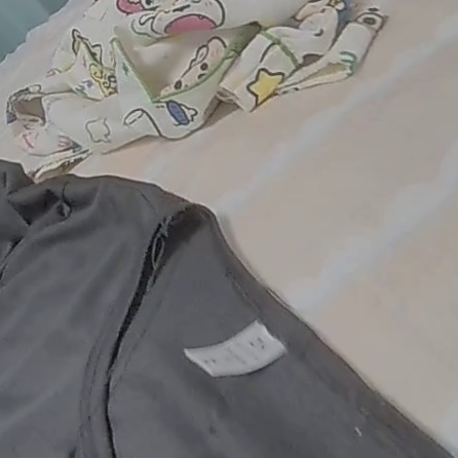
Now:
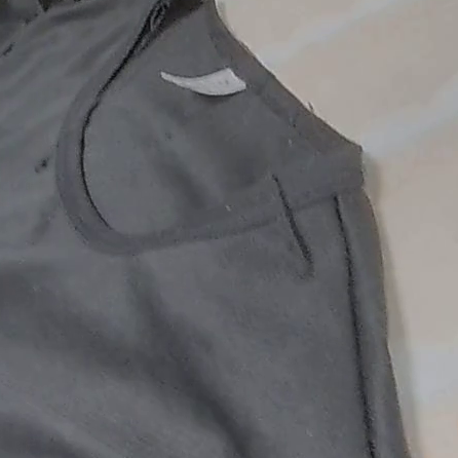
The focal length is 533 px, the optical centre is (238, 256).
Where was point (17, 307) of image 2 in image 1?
out of view
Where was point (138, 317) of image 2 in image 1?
out of view
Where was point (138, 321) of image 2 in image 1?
out of view
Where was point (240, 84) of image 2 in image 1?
[278, 346]
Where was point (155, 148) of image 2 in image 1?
[198, 443]
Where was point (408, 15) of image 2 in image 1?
[455, 228]
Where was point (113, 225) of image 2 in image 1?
out of view
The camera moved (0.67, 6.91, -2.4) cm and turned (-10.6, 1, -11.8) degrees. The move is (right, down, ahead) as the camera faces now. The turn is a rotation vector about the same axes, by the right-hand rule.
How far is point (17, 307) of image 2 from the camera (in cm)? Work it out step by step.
Match in image 1: out of view, so can't triangulate
Depth: about 18.2 cm
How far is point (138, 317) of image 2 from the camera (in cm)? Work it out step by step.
Match in image 1: out of view, so can't triangulate
Depth: about 15.4 cm
